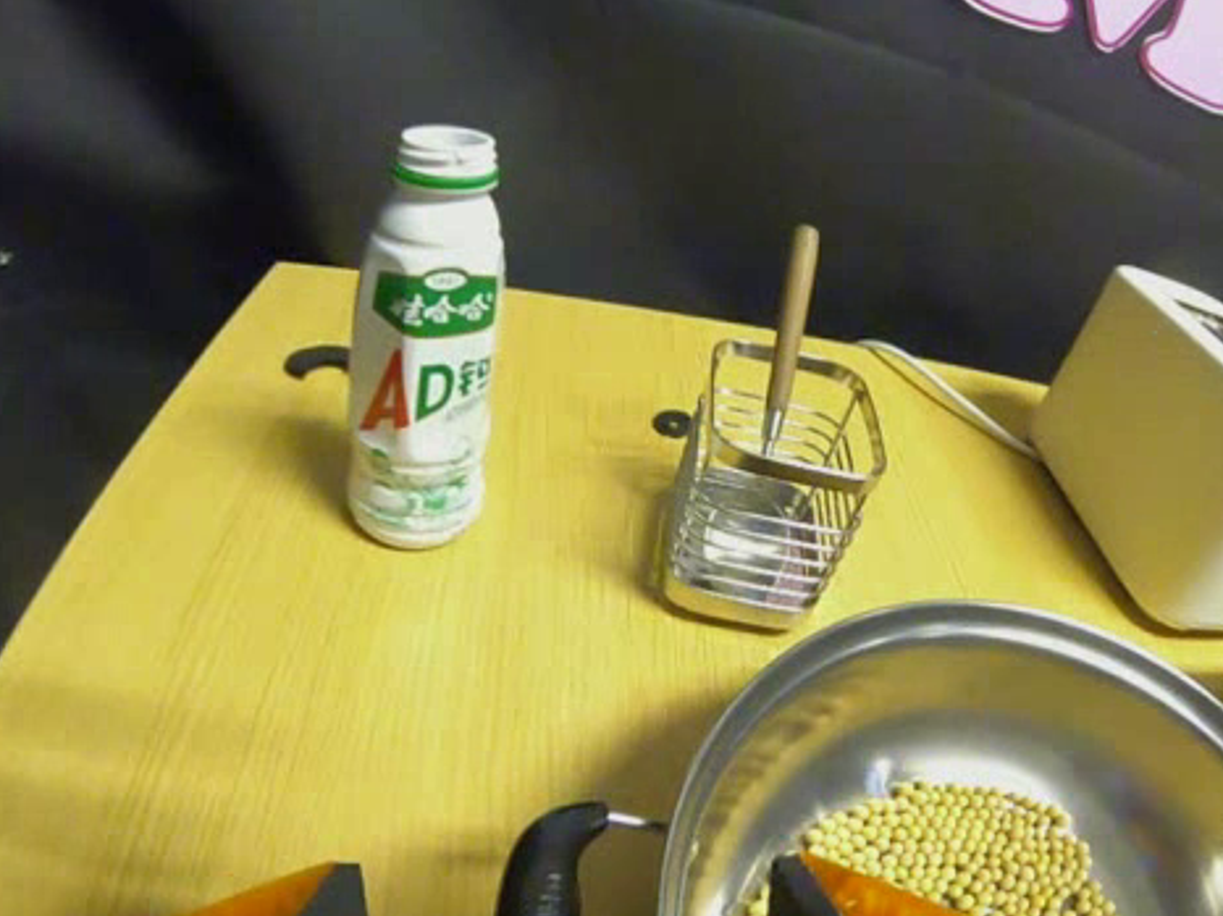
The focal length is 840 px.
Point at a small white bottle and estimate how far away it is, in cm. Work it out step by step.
Position in the image: (423, 324)
Edge pixels: (354, 329), (495, 343)
Size in the image = √((495 - 354)² + (343 - 329)²) = 142 px
Actual size ≈ 5.4 cm
Distance from the camera = focal length · actual size / size in the image = 840 · 5.4 / 142 = 31.9 cm
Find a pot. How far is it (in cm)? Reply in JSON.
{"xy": [938, 691], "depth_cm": 28.3}
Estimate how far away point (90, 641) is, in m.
0.29
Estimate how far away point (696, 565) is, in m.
0.36
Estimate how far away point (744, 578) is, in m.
0.35
